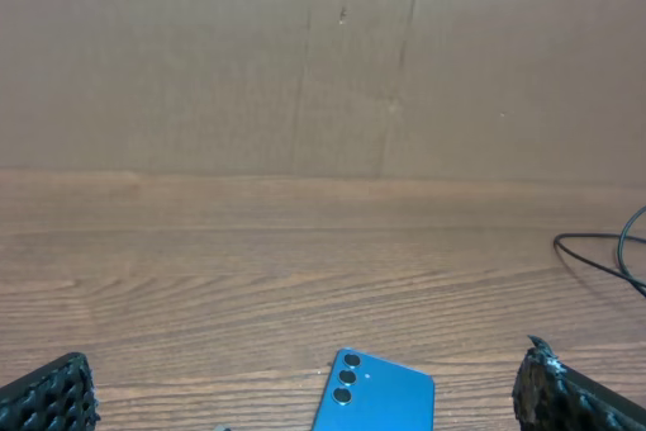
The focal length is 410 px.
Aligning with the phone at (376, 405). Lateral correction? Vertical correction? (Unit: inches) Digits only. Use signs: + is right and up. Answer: [+2.3, -6.3]
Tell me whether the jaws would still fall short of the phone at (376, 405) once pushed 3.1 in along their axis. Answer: Yes
